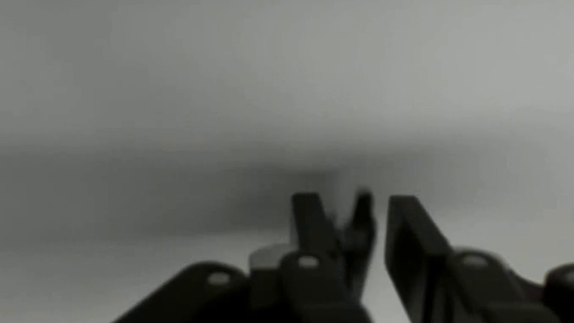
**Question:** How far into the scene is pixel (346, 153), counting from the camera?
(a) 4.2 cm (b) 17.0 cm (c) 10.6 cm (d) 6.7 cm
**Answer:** (b) 17.0 cm

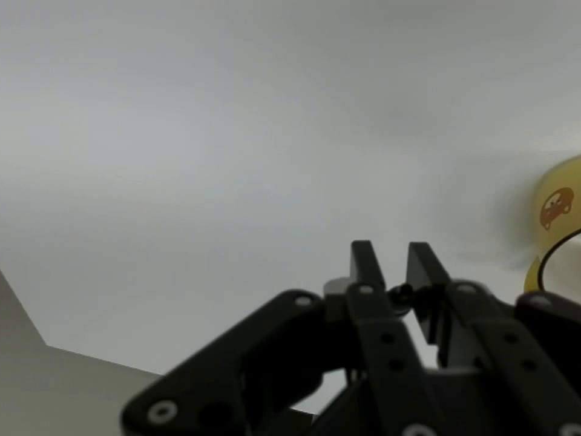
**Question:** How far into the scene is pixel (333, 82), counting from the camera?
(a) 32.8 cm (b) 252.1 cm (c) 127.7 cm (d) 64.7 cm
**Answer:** (a) 32.8 cm

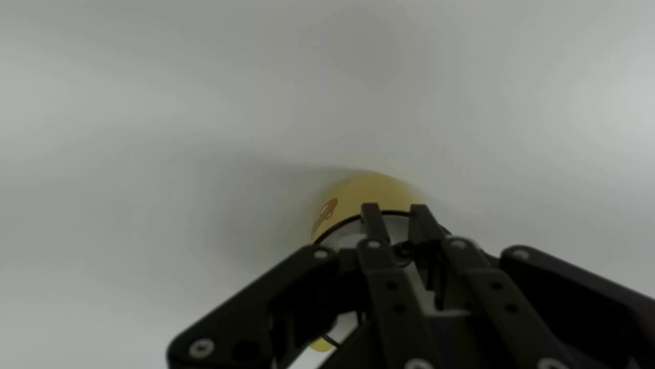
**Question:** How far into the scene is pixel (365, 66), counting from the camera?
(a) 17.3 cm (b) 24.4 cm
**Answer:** (b) 24.4 cm

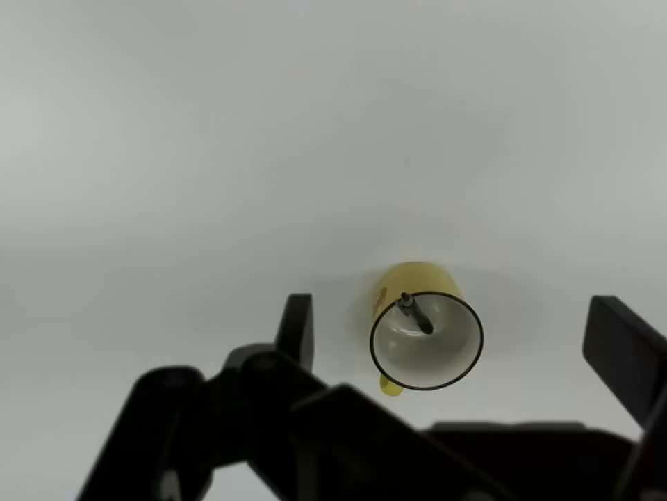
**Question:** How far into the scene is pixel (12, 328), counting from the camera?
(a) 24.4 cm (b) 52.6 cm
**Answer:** (b) 52.6 cm

